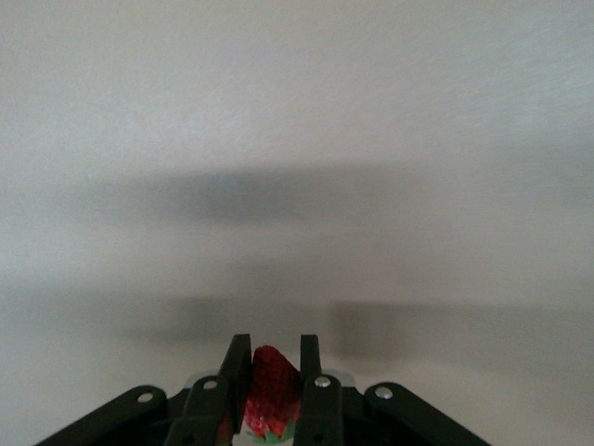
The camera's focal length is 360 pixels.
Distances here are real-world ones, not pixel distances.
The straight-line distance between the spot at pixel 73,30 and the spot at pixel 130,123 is 0.066m.
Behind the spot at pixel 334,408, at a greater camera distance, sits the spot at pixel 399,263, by 0.085m.
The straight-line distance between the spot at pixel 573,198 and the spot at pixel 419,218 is 0.066m.
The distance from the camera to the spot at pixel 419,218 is 0.181m.
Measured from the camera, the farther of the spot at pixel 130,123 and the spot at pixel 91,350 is the spot at pixel 91,350.
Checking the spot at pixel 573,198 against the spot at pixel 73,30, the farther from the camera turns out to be the spot at pixel 73,30.
